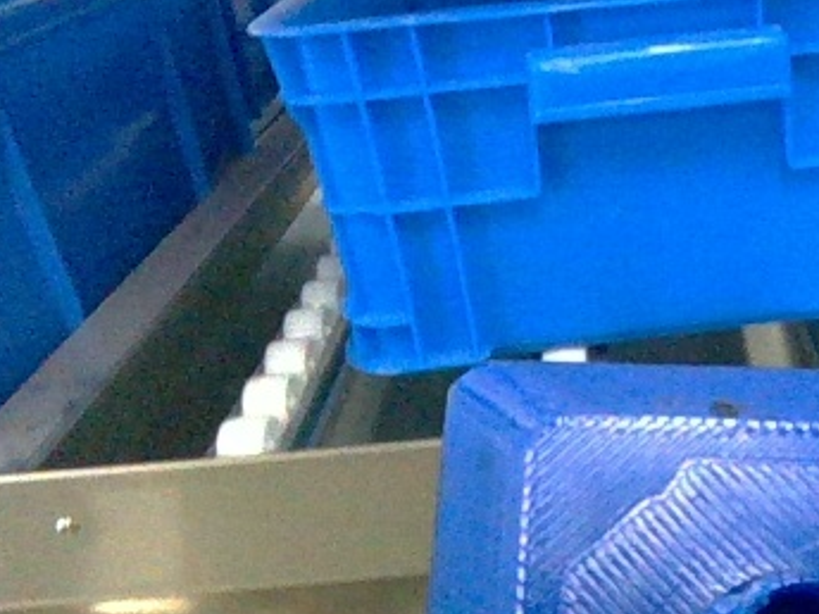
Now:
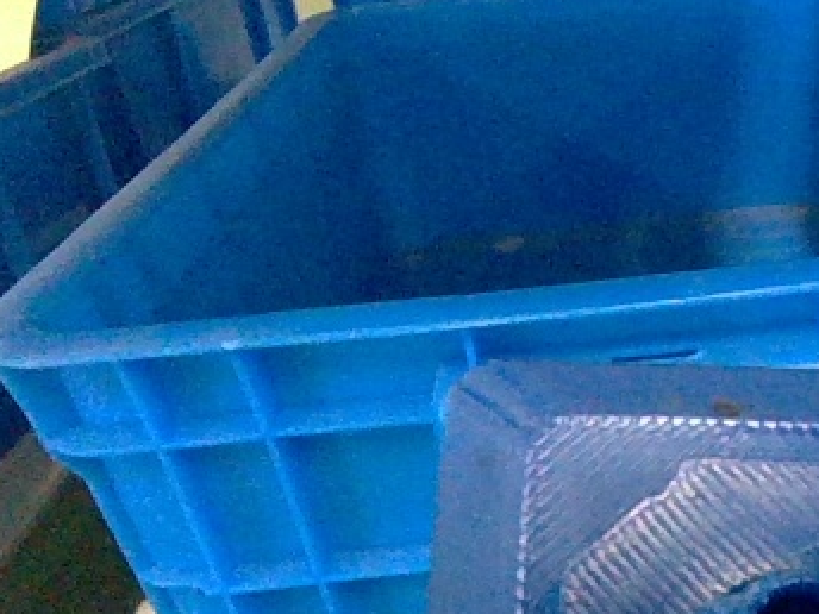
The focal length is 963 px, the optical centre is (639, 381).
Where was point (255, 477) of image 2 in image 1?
[412, 128]
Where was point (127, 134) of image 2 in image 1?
[229, 25]
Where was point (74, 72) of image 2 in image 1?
out of view
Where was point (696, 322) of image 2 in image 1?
[682, 14]
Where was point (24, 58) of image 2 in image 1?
out of view
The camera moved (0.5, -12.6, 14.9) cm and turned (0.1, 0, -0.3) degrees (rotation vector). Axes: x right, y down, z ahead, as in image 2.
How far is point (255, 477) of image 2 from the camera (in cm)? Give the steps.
In image 1: (412, 128)
Lens distortion: small
Corrected for the turn = (412, 128) rotated by (-0.1, 0, 0.3) degrees = (413, 129)
Shift in y = 129 − 477 = -348 px
Pixels from centre = 129 − 381 = -252 px
Depth = (focal length × move down − pixels from centre × move ahead) / shift = (963 × (-12.6) − (-252) × 14.9) / (-348) = (-12133.8 − (-3754.8)) / (-348) = -8379 / (-348) = 24.1 cm
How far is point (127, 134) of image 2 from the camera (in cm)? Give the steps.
In image 1: (229, 25)
Lens distortion: small
Corrected for the turn = (229, 25) rotated by (-0.1, 0, 0.3) degrees = (231, 25)
Shift in y = 25 − 134 = -109 px
Pixels from centre = 25 − 381 = -356 px
Depth = (focal length × move down − pixels from centre × move ahead) / shift = (963 × (-12.6) − (-356) × 14.9) / (-109) = (-12133.8 − (-5304.4)) / (-109) = -6829.4 / (-109) = 62.7 cm
